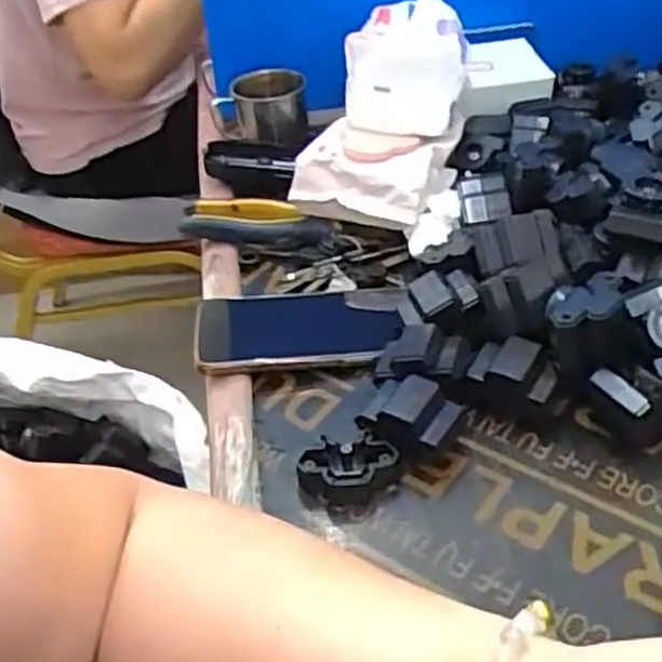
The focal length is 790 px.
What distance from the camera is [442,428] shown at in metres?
0.47

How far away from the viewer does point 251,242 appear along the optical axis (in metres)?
0.66

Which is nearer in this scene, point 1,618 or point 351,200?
point 1,618

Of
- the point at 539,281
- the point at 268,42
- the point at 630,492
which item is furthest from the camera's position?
the point at 268,42

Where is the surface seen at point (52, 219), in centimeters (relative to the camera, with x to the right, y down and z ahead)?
(-43.2, -17.4, 121.6)

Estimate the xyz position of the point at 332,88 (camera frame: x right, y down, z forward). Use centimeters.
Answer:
(0.2, -36.8, 119.2)

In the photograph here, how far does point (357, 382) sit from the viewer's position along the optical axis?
0.55 meters

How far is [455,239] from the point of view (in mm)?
593

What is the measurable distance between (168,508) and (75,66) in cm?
83.5

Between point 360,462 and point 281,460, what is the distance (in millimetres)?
51

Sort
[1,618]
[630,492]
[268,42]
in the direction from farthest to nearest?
[268,42] > [630,492] > [1,618]

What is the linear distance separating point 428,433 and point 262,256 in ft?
0.83

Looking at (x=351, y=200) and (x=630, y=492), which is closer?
(x=630, y=492)

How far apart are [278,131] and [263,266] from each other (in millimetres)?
233

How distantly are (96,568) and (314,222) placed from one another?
364 millimetres

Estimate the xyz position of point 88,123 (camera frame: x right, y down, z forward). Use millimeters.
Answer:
(-352, -300, 1133)

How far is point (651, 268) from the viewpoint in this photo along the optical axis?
50.5cm

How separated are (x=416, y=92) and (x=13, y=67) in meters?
0.72

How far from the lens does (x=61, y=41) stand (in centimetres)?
102.1

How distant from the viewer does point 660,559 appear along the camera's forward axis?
1.414ft

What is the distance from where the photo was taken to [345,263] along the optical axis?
2.072 feet

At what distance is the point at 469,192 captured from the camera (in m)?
0.65

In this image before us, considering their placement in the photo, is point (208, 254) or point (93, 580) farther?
point (208, 254)
